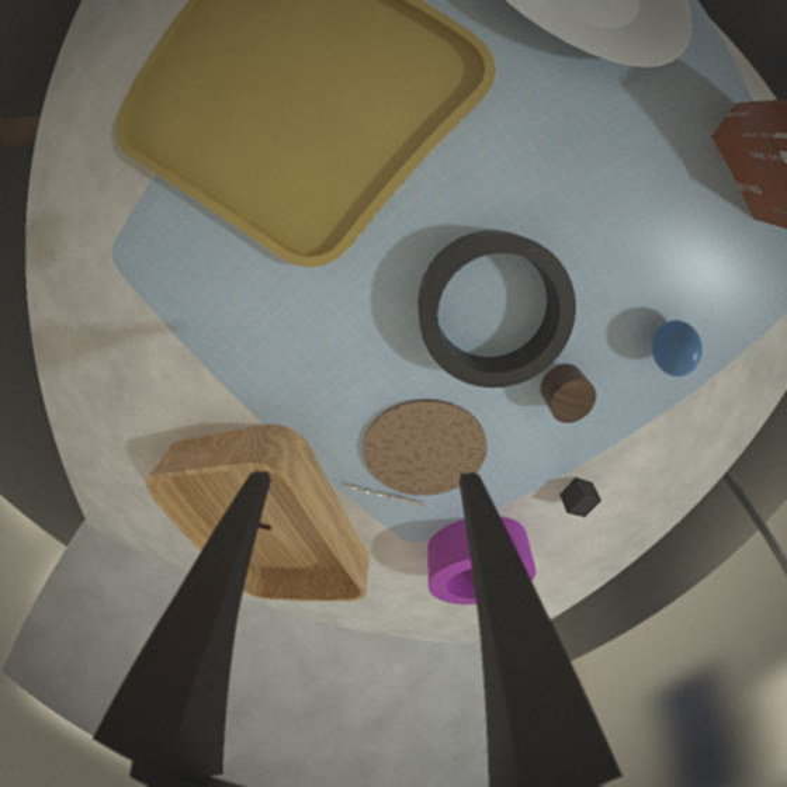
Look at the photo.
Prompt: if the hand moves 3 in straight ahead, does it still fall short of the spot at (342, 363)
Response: Yes.

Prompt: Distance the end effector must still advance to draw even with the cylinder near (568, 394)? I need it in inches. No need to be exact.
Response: About 4 in.

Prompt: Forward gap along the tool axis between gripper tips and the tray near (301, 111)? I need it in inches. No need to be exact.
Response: About 6 in.

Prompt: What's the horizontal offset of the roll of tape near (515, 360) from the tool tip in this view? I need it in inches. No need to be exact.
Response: Right: 4 in.

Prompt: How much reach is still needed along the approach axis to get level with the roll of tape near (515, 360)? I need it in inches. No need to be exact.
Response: About 5 in.

